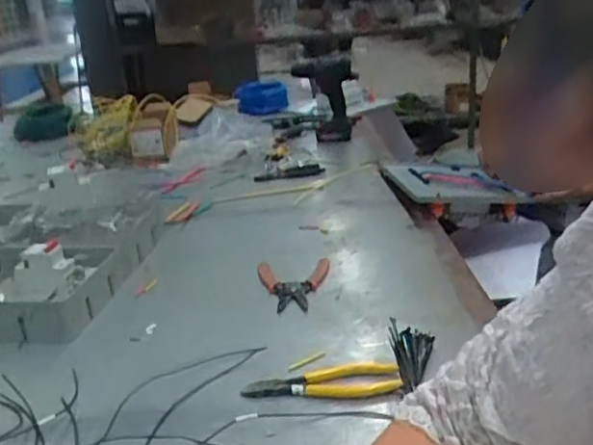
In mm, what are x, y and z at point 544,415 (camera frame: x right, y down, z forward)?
(114, 89, 285)

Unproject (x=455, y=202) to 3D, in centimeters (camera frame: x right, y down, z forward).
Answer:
(31.4, -3.9, 122.0)

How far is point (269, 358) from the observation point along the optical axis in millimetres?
740

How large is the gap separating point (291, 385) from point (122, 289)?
39.0 cm

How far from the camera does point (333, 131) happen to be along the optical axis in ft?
6.997

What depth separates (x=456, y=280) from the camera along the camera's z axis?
0.913 metres

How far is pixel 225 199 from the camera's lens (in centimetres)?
141.6

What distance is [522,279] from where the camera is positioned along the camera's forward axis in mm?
1078

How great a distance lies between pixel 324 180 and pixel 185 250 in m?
0.500

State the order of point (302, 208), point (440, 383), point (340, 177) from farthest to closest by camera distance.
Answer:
point (340, 177), point (302, 208), point (440, 383)

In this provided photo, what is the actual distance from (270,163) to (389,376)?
3.598ft

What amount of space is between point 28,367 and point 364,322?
45.1 cm

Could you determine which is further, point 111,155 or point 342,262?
point 111,155

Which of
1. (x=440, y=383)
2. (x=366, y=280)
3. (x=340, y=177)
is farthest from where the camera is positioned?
(x=340, y=177)

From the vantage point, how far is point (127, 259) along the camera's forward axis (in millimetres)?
1026

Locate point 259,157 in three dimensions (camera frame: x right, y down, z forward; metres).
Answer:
(-0.107, -0.187, 1.782)

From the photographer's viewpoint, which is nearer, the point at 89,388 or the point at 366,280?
the point at 89,388

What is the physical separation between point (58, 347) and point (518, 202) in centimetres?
86.9

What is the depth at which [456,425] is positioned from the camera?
335 millimetres

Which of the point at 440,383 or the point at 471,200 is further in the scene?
the point at 471,200

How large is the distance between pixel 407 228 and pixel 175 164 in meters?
0.894

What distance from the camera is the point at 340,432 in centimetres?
60.7

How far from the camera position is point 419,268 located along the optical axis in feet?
3.164
